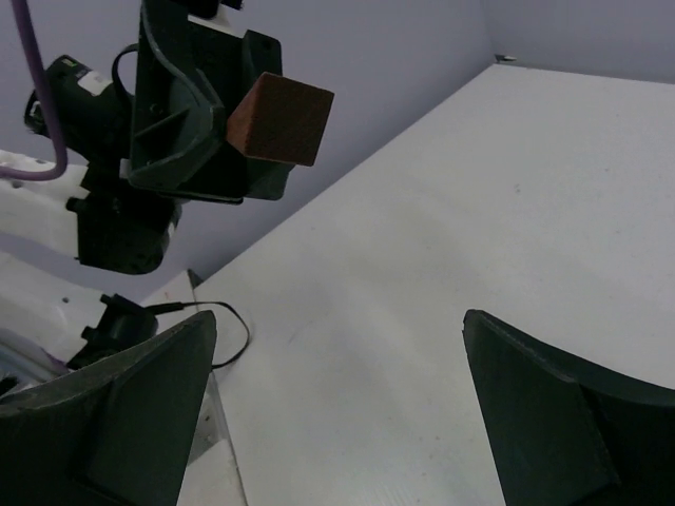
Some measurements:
I'm wondering how far the surface at <560, 211> is from the surface at <115, 112>. Use a full sentence.
The surface at <560, 211> lies at a distance from the surface at <115, 112> of about 43.3 centimeters.
Find the distance between the surface at <617, 308> and the camera. Use a full sentence.
In camera coordinates, the surface at <617, 308> has a depth of 35.4 centimeters.
Give me the depth of the surface at <492, 485>. Use a full sentence.
The camera sees the surface at <492, 485> at a depth of 31.4 centimeters.
Ranking the surface at <220, 120> and the surface at <115, 112> by distance from the camera, which comes out farther? Use a full sentence.
From the camera's viewpoint, the farther of the surface at <220, 120> and the surface at <115, 112> is the surface at <115, 112>.
The surface at <81, 406> is it farther from camera than the surface at <560, 211>?
No.
Taking depth into account, what's the distance between the surface at <220, 120> and the surface at <81, 406>? Use a full sentence.
Measured in 3D, the distance from the surface at <220, 120> to the surface at <81, 406> is 11.6 centimeters.
Can you tell how far the surface at <392, 190> is from the camera? Use a full sentence.
Measured from the camera, the surface at <392, 190> is 64.5 centimeters away.
